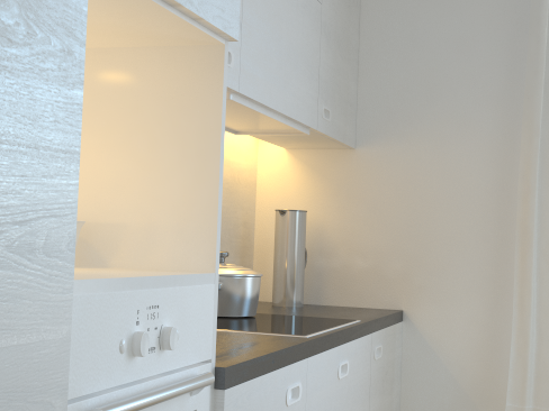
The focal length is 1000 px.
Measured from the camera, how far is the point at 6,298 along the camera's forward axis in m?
1.09

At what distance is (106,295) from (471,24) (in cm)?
264

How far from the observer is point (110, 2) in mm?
1525

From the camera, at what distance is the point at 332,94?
3.43 metres

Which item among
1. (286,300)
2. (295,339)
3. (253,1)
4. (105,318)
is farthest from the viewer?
(286,300)

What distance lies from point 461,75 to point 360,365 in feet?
4.18

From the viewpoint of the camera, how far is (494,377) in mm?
3631

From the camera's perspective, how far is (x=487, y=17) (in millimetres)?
3695

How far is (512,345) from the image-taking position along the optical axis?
354 centimetres

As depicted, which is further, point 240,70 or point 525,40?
point 525,40

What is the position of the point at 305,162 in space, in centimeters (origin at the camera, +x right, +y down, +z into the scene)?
(12, -17, 387)

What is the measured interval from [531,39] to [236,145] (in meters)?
1.12

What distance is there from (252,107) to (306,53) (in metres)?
0.51

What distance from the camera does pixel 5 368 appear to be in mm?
1096

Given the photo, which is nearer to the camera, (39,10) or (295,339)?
(39,10)

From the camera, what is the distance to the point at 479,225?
367 cm

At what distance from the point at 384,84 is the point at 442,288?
0.79 m

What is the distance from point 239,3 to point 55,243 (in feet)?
2.58

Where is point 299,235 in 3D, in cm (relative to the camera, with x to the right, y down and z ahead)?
(9, 11, 365)

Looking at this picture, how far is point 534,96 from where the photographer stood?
140 inches

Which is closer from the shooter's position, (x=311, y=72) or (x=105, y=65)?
(x=105, y=65)

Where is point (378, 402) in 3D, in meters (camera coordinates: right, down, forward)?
(0.34, 0.65, 3.30)

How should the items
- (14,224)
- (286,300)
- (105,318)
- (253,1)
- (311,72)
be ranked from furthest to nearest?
1. (286,300)
2. (311,72)
3. (253,1)
4. (105,318)
5. (14,224)
